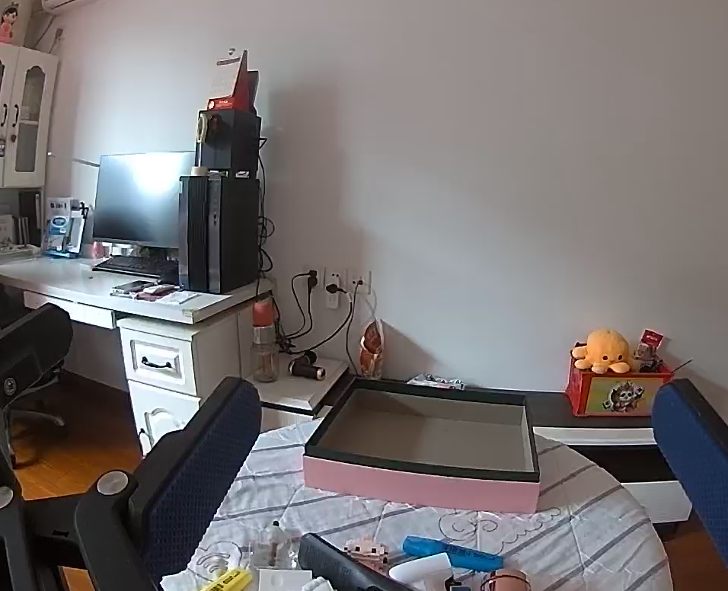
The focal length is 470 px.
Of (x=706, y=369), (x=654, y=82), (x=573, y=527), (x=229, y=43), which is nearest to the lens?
(x=573, y=527)

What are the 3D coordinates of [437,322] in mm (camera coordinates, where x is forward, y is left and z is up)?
(1647, -258, -97)

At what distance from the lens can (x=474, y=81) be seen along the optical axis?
57.89 inches

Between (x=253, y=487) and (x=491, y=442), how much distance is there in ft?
1.146

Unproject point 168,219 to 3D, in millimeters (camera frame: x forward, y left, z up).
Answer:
(1671, 755, 267)

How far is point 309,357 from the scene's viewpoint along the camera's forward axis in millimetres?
1696

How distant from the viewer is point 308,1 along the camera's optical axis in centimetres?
156.6

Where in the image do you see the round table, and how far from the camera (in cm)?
[623, 582], 35.0 cm

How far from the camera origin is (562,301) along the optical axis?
4.998 feet

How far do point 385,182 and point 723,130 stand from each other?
1281 mm

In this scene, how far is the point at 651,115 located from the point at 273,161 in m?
1.397

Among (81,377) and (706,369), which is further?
(81,377)

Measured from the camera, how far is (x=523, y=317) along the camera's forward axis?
1.567 metres

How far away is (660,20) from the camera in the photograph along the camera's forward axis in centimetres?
124.3

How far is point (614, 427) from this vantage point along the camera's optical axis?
127.1cm

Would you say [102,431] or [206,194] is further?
[102,431]

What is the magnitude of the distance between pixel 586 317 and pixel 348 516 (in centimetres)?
129.9

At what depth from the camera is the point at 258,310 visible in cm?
147.9
